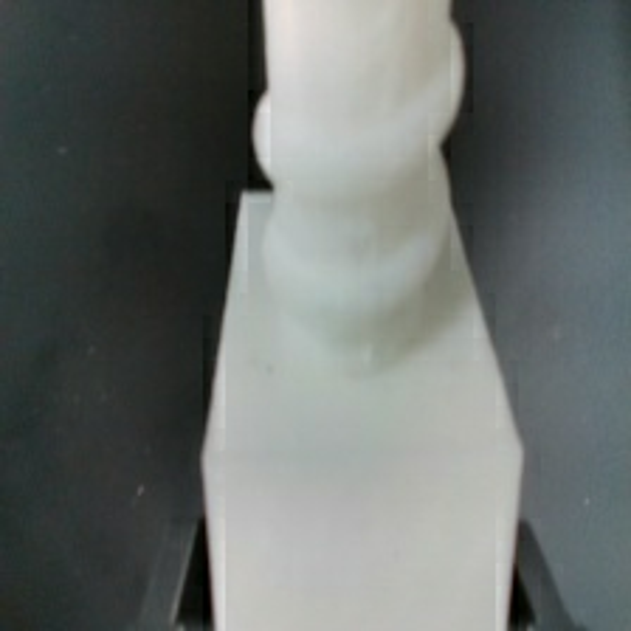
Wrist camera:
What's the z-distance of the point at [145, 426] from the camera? 121mm
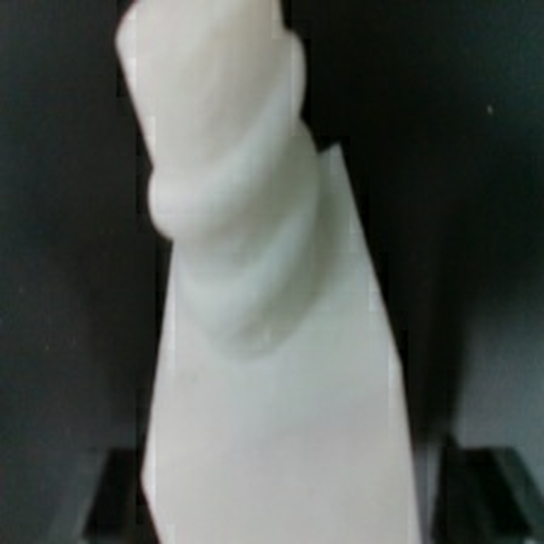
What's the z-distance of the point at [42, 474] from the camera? 94mm
